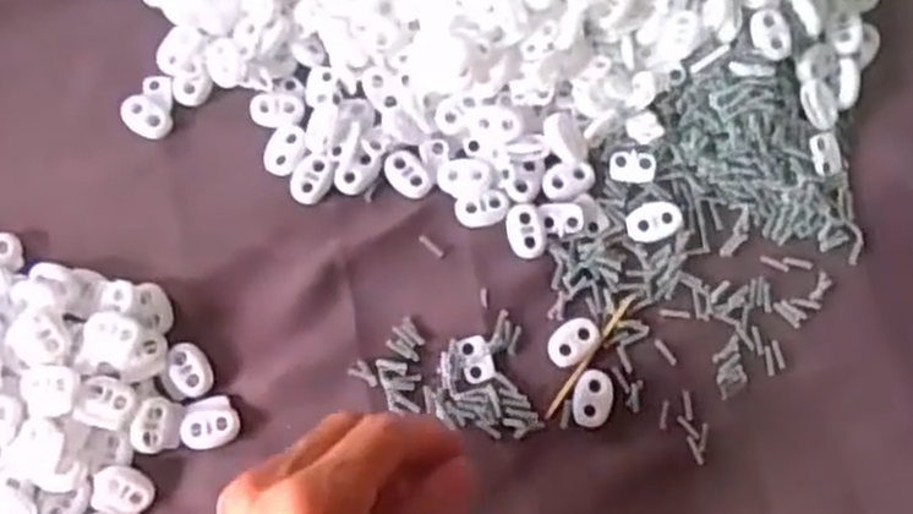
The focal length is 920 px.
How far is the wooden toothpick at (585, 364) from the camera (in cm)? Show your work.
Edges: (633, 293), (546, 419)
Real size: about 6.2 cm
Size in the image = sqrt((633 - 546)^2 + (419 - 293)^2) = 153 px
Depth = focal length * real size / size in the image = 920 * 6.2 / 153 = 37.3 cm
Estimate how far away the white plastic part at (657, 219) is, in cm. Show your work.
Edges: (625, 221), (683, 221)
Real size: about 2.4 cm
Size in the image = 683 - 625 = 58 px
Depth = focal length * real size / size in the image = 920 * 2.4 / 58 = 38.1 cm
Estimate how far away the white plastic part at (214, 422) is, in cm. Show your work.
Edges: (180, 424), (241, 424)
Real size: about 2.4 cm
Size in the image = 241 - 180 = 61 px
Depth = focal length * real size / size in the image = 920 * 2.4 / 61 = 36.2 cm
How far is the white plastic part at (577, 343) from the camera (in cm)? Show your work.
Edges: (552, 362), (594, 322)
Real size: about 2.3 cm
Size in the image = sqrt((594 - 552)^2 + (362 - 322)^2) = 58 px
Depth = focal length * real size / size in the image = 920 * 2.3 / 58 = 36.5 cm
